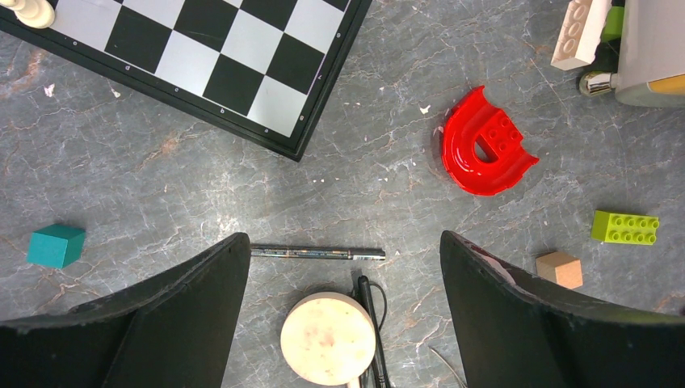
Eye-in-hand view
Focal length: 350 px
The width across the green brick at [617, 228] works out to 0.031 m.
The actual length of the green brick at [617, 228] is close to 0.069 m.
